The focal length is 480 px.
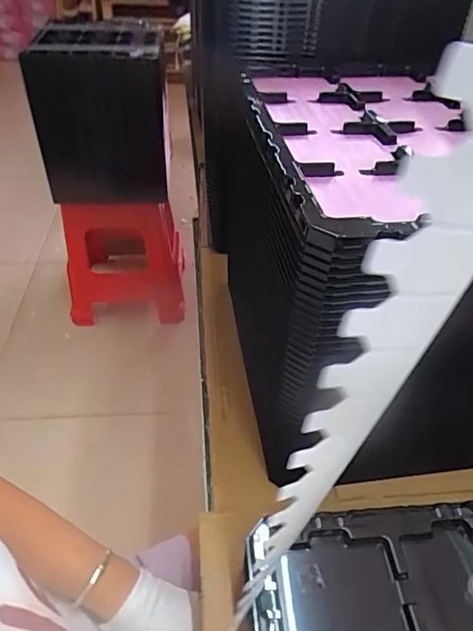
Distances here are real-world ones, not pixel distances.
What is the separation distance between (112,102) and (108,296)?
61.7 cm

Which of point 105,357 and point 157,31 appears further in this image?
point 105,357

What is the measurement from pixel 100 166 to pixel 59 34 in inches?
12.53

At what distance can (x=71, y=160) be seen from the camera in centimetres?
128.0

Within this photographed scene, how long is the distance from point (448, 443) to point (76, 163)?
1157mm

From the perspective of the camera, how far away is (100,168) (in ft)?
4.315

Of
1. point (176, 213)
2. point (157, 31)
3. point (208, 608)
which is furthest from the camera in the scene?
point (176, 213)

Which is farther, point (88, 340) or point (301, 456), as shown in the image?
point (88, 340)

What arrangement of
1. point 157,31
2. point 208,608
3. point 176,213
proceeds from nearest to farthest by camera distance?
1. point 208,608
2. point 157,31
3. point 176,213

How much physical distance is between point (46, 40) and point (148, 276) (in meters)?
0.746

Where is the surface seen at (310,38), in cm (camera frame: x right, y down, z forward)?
(9.7, -36.3, 62.3)

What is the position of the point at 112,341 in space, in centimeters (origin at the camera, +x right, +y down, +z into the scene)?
(-42.9, 8.9, 165.2)

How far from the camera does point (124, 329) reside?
1.655 meters

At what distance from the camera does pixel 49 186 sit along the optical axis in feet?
4.283

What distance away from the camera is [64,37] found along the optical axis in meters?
1.159

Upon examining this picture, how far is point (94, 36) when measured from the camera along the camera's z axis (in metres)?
1.203

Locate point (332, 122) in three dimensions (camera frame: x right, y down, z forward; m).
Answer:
(0.091, -0.183, 0.451)

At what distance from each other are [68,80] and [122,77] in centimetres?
13.4

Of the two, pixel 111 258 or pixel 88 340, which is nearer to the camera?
pixel 88 340

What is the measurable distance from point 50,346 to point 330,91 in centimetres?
141.8

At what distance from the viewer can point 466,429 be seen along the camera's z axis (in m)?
0.488

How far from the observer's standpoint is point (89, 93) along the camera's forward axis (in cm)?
118.8

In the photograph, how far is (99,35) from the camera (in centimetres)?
122.3
